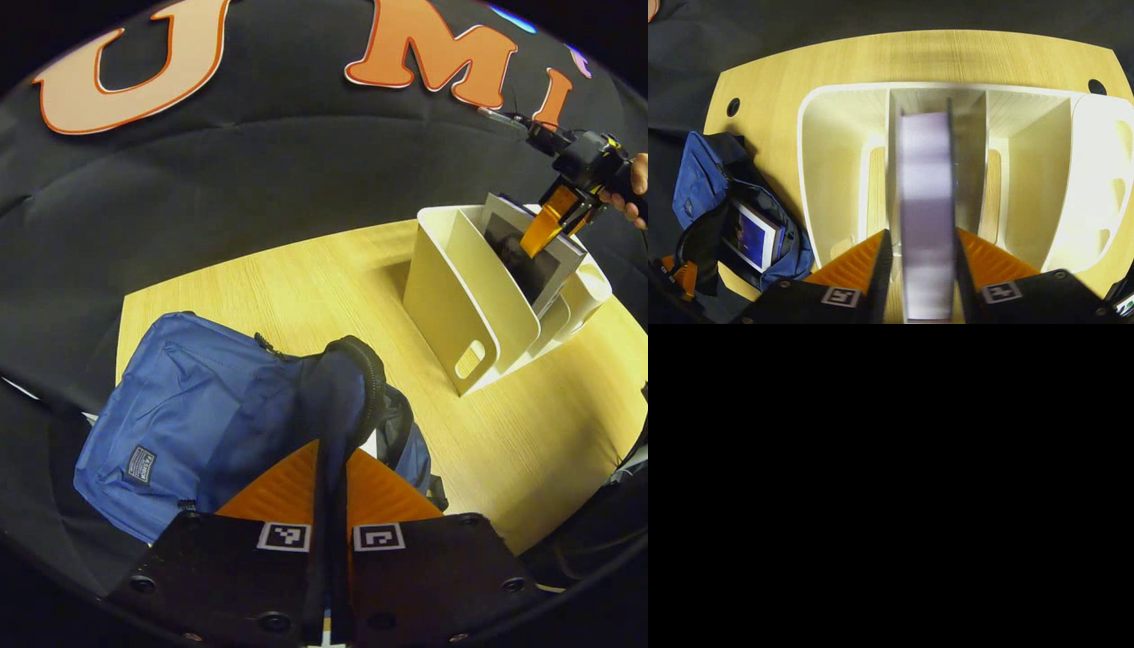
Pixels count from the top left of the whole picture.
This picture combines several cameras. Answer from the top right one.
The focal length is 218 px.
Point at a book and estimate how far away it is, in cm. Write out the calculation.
Pixel: (923, 209)
Opposite edges: (899, 219), (955, 218)
Size in the image = √((955 - 899)² + (219 - 218)²) = 56 px
Real size ≈ 3.7 cm
Distance = focal length · real size / size in the image = 218 · 3.7 / 56 = 14.4 cm
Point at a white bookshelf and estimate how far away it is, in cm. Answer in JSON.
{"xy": [830, 163], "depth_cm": 24.3}
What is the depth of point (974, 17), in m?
0.316
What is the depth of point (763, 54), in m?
0.393
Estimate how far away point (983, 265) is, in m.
0.092
